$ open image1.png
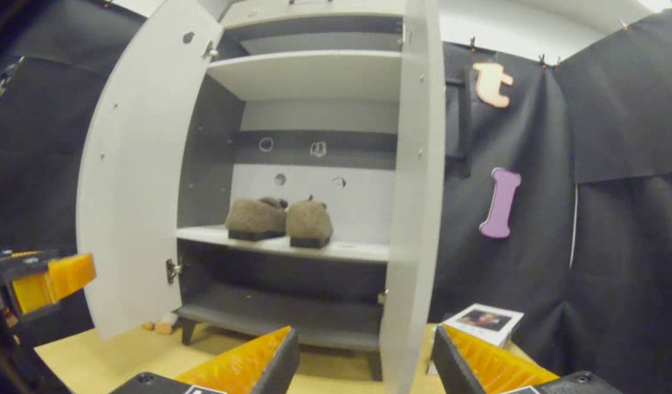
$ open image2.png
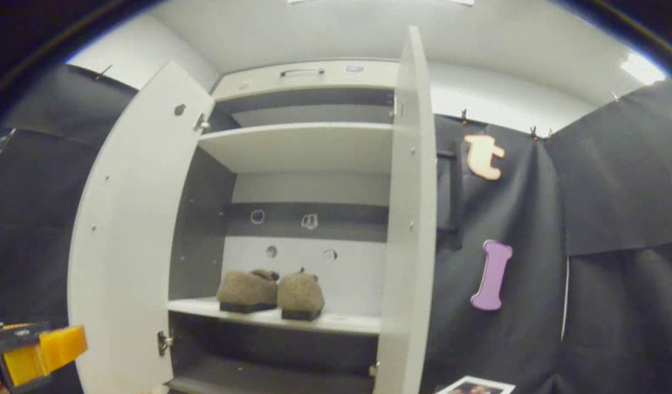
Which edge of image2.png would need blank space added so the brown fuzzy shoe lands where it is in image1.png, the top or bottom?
bottom
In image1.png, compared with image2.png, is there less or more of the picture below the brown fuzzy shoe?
more
